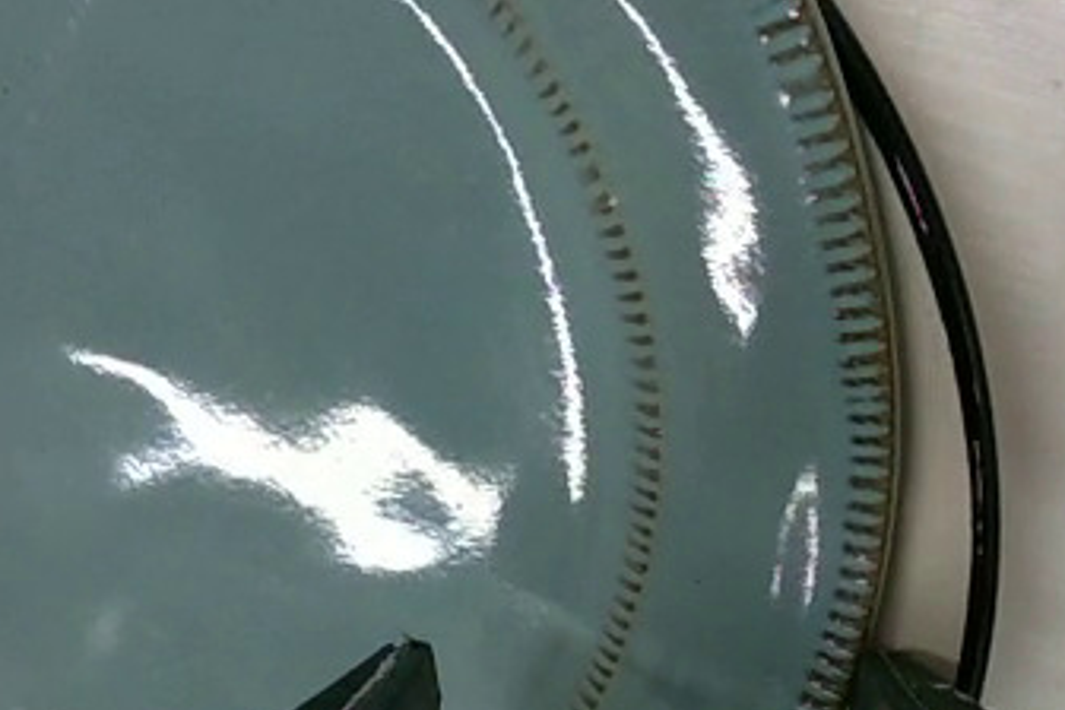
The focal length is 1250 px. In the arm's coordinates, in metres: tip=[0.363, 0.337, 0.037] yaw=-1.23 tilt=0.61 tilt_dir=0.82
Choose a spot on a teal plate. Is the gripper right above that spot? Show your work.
Teal plate: at (251, 220)
Where the gripper would land: (674, 627)
Error right in the image ≈ -0.055 m
Error up in the image ≈ 0.051 m
Image right, in the arm's axes = (cos(yaw), sin(yaw)) = (cos(-1.23), sin(-1.23)) = (0.334, -0.942)
Image up, in the arm's axes = (-sin(yaw), cos(yaw)) = (0.942, 0.334)
Move = error right × image right + error up × image up = -0.055 × (0.334, -0.942) + 0.051 × (0.942, 0.334) = (0.030, 0.069) m
Target = tip + move = (0.363, 0.337) + (0.030, 0.069) = (0.393, 0.406) m
Distance to move = √(0.030² + 0.069²) = 0.075 m
Lined up (within 0.02 m)? 0.075 ≥ 0.02, so no
